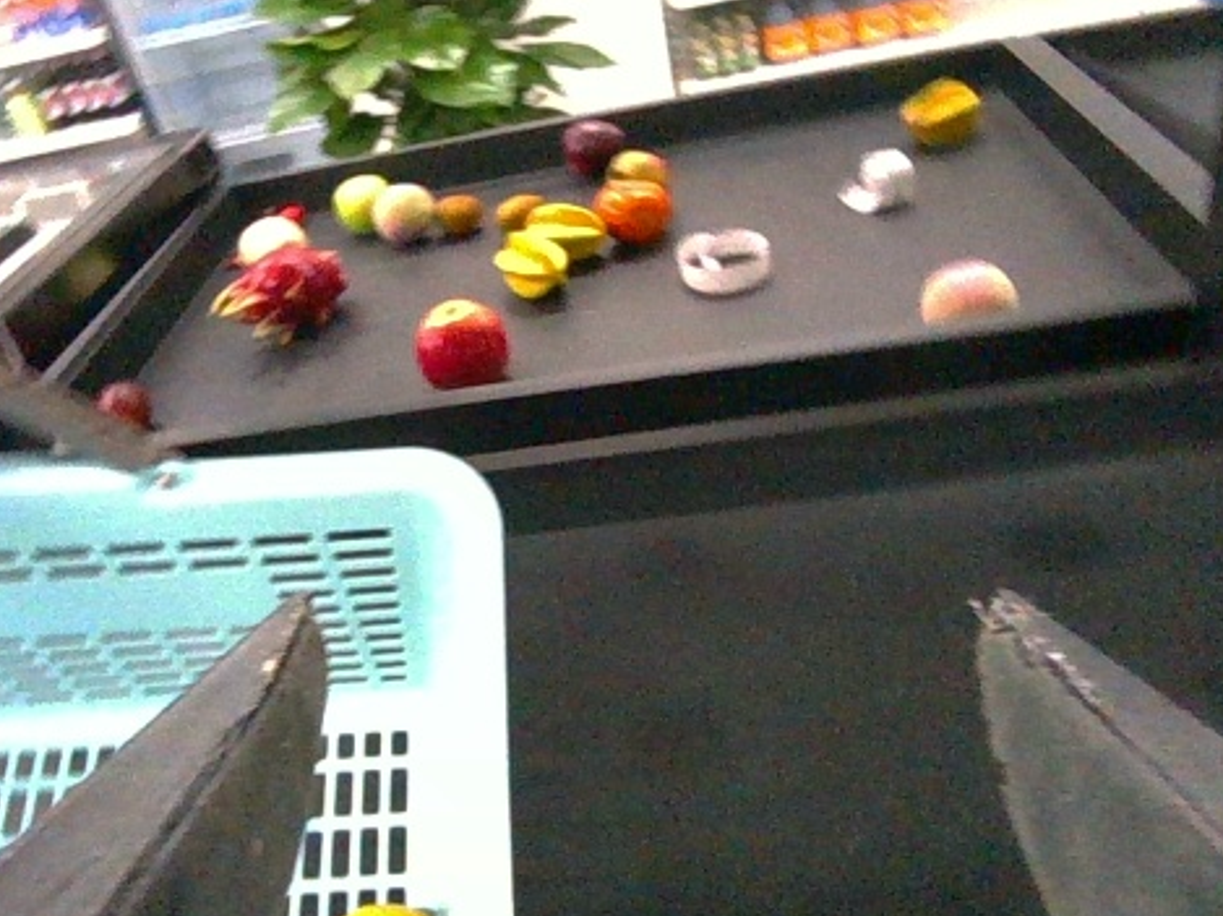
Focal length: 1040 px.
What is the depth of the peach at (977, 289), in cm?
88.5
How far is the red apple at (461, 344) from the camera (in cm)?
101.8
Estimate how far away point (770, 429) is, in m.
0.787
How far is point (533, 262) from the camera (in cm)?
116.2
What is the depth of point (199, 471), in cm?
39.4
